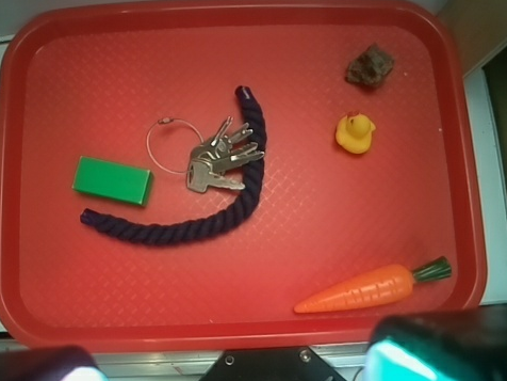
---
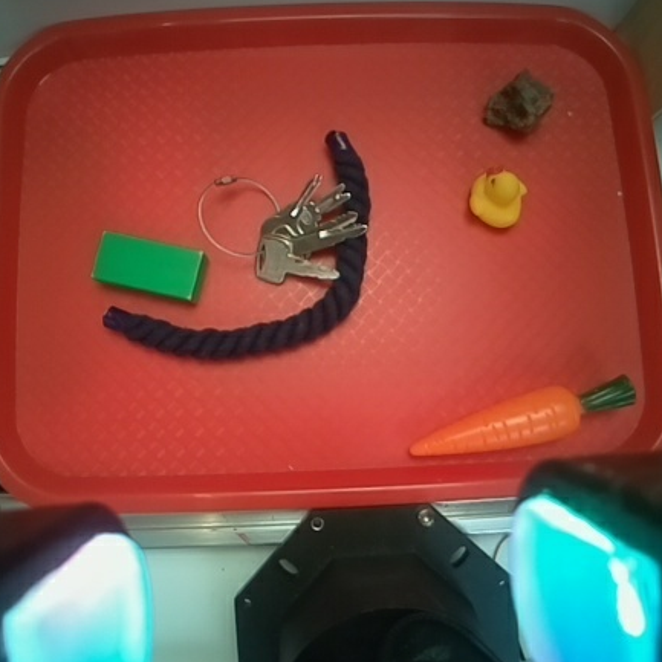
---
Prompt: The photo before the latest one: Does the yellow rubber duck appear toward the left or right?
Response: right

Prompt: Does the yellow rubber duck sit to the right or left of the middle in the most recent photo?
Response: right

